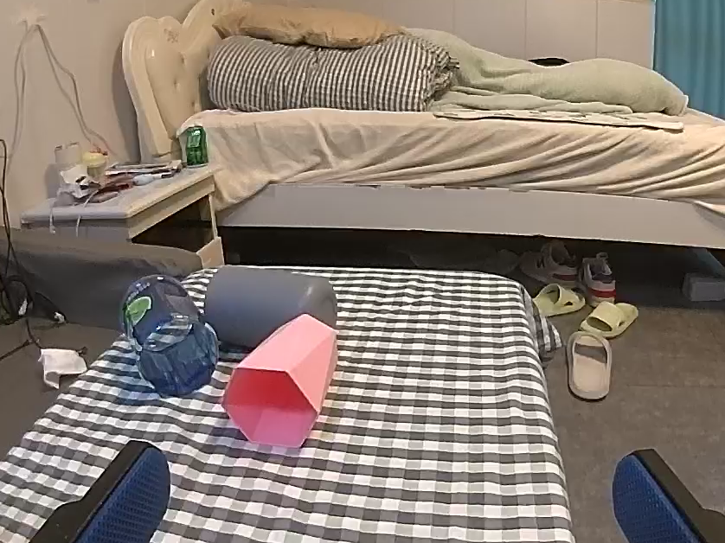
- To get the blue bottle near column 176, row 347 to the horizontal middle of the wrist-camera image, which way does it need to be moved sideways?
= right
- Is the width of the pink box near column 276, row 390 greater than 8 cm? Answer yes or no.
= No
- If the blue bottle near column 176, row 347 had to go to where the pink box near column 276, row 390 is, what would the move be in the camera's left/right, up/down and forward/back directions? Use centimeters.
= right 9.3, down 2.1 and back 5.5
